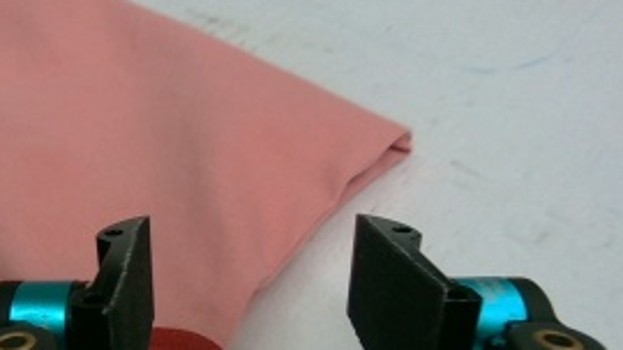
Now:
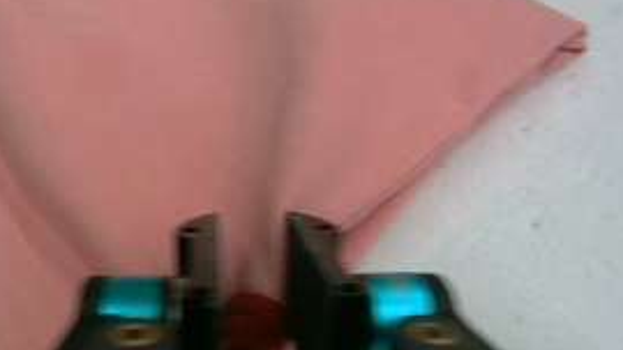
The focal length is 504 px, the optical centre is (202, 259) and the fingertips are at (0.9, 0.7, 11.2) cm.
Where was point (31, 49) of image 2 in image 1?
out of view
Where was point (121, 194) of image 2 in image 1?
[63, 271]
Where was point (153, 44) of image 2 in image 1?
[90, 151]
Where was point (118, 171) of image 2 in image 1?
[61, 252]
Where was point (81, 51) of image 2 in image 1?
[31, 157]
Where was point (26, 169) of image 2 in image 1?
out of view
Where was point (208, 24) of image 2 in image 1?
[134, 134]
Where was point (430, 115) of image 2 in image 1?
[304, 200]
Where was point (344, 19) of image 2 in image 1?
[239, 130]
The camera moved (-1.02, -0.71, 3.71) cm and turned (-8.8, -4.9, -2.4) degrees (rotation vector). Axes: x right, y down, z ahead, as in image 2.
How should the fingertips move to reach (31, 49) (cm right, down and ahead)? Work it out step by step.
Match in image 1: out of view, so can't triangulate
Depth by eye ≈ 17.4 cm
Right of the camera = (x − centre x) × depth ÷ focal length = (31 − 202) × 17.4 ÷ 504 = -5.9 cm
Down from the camera = (y − centre y) × depth ÷ focal length = (49 − 259) × 17.4 ÷ 504 = -7.2 cm
Offset = (right, down, depth) − fingertips = (-5.9, -7.2, 17.4) − (0.9, 0.7, 11.2) = (-6.8, -7.9, 6.2) cm
Between the fingers? no
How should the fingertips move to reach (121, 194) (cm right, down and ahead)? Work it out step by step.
Match in image 1: (63, 271)
Lens distortion: small
Corrected for the turn = (63, 271) rotated by (8.8, 4.9, 2.4) degrees = (109, 189)
Parallax in x = 109 − 121 = -12 px
Pixels from centre = 109 − 202 = -93 px
Depth = (focal length × move right − pixels from centre × move ahead) ÷ parallax = (504 × (-1.02) − (-93) × 3.71) ÷ (-12) = (-514.08 − (-345.03)) ÷ (-12) = -169.05 ÷ (-12) = 14.1 cm
Right of the camera = (x − centre x) × depth ÷ focal length = (121 − 202) × 14.1 ÷ 504 = -2.3 cm
Down from the camera = (y − centre y) × depth ÷ focal length = (194 − 259) × 14.1 ÷ 504 = -1.8 cm
Offset = (right, down, depth) − fingertips = (-2.3, -1.8, 14.1) − (0.9, 0.7, 11.2) = (-3.2, -2.5, 2.9) cm
Between the fingers? no
